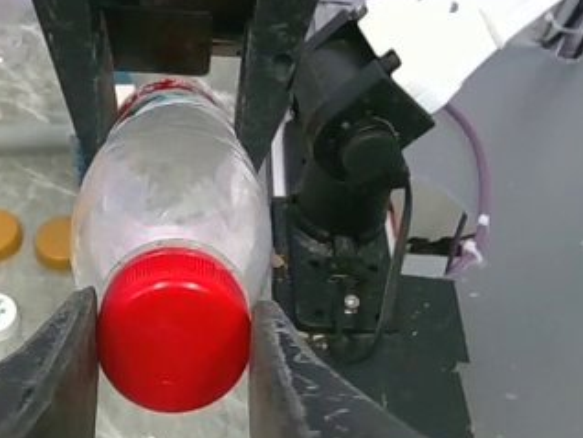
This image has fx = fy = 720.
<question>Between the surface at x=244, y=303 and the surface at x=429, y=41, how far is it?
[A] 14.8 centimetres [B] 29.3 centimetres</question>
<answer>B</answer>
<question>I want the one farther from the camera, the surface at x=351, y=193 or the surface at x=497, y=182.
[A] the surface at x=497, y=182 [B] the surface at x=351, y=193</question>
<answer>A</answer>
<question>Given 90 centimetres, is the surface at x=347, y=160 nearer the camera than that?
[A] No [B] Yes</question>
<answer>B</answer>
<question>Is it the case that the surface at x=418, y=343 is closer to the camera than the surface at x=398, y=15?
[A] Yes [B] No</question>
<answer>B</answer>
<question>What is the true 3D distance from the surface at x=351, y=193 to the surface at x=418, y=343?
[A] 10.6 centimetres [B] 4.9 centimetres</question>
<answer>A</answer>
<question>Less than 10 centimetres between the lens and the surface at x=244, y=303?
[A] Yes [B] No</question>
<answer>B</answer>
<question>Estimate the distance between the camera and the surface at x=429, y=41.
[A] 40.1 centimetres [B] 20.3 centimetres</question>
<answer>A</answer>
